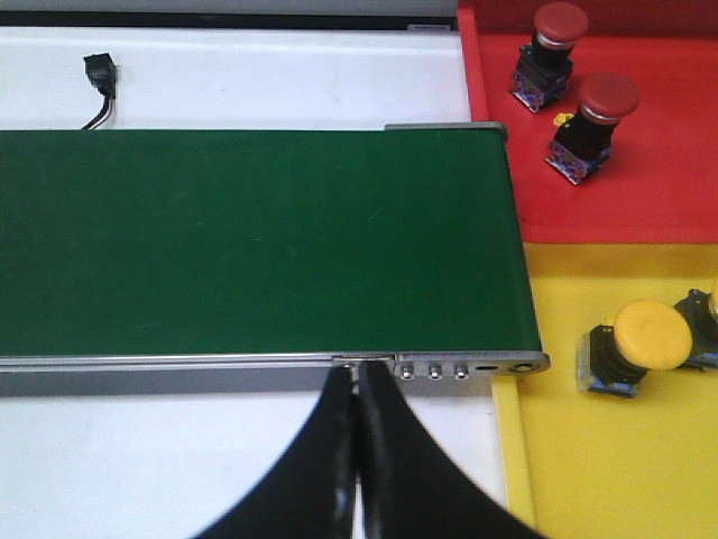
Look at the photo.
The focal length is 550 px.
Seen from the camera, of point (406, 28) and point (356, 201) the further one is point (406, 28).
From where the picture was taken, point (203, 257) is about thirty-one centimetres away.
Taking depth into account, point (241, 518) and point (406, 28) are fifty centimetres apart.
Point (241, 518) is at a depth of six centimetres.
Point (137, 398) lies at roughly thirty-four centimetres from the camera.
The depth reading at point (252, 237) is thirty-two centimetres.
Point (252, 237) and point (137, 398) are thirteen centimetres apart.
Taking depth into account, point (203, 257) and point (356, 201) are nine centimetres apart.
